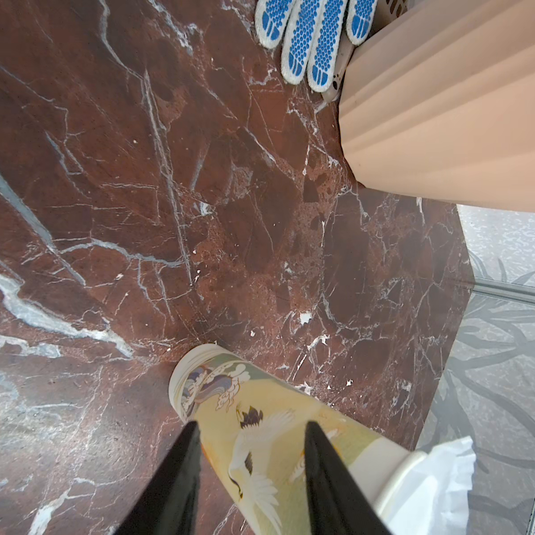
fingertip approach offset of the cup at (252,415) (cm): 6
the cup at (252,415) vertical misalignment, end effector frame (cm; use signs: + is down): 6
